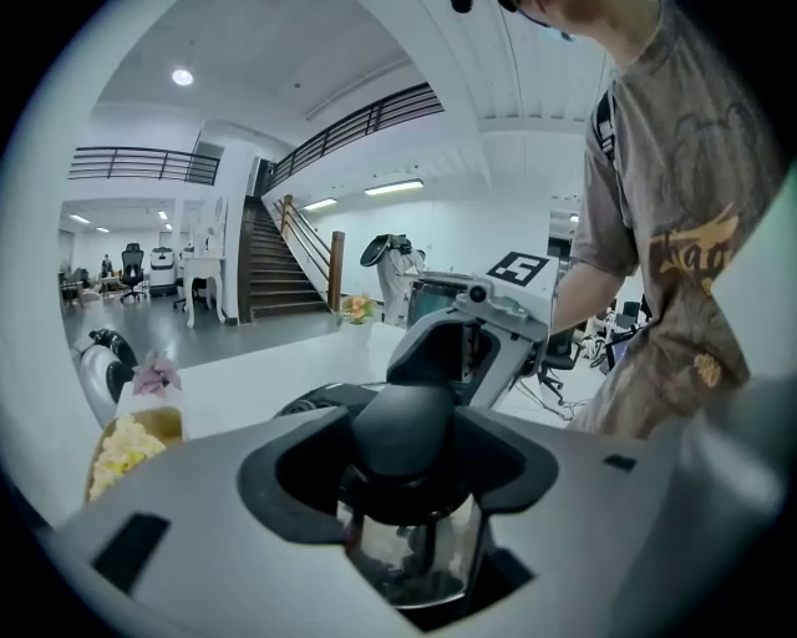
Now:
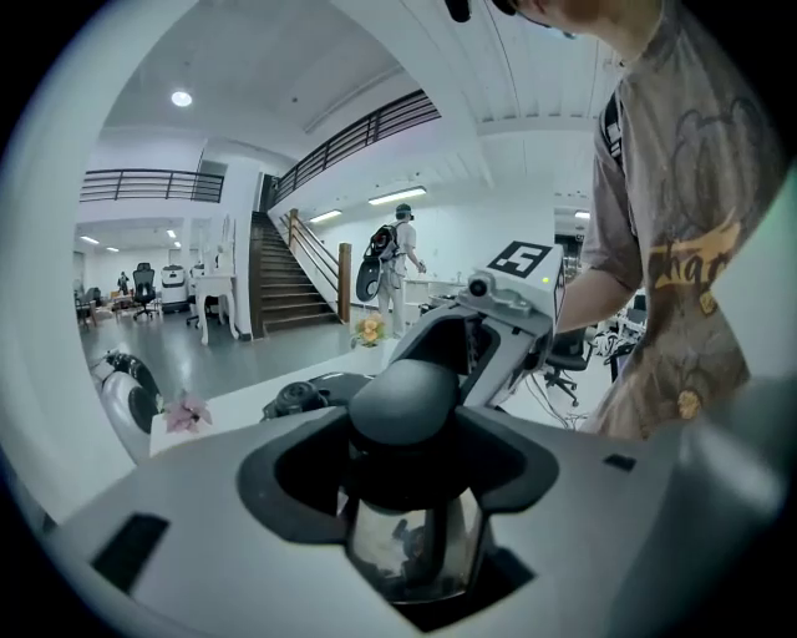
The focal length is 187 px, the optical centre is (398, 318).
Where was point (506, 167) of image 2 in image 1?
[505, 166]
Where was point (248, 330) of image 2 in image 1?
[235, 314]
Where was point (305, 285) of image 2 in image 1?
[296, 273]
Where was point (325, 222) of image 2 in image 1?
[320, 210]
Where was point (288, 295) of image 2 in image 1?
[277, 282]
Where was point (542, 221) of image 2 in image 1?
[537, 222]
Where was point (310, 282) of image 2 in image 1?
[301, 269]
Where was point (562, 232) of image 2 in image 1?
[556, 235]
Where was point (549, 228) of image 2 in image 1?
[544, 230]
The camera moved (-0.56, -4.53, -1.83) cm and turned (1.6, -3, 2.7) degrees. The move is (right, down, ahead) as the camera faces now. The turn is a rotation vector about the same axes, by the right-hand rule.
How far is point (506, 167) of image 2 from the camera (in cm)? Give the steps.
Match in image 1: (505, 166)
Lens distortion: too large to triangulate
Estimated depth ~ 212.5 cm
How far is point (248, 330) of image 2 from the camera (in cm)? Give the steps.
Match in image 1: (235, 314)
Lens distortion: too large to triangulate
Estimated depth ~ 181.6 cm
